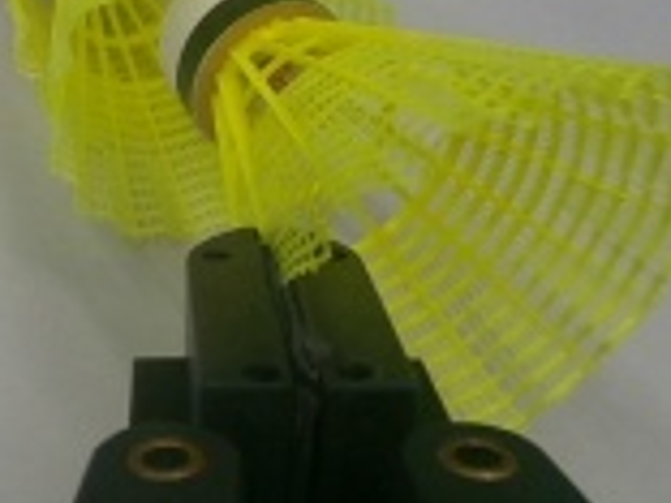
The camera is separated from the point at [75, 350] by 158 millimeters.
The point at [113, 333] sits 162 millimeters from the camera.
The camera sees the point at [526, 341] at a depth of 149 millimeters.
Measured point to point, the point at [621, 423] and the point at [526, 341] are 38 millimeters apart.
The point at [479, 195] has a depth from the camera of 144 millimeters.
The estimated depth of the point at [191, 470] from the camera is 69 millimeters.
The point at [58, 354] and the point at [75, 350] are 3 millimeters apart.
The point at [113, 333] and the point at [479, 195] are 67 millimeters apart.
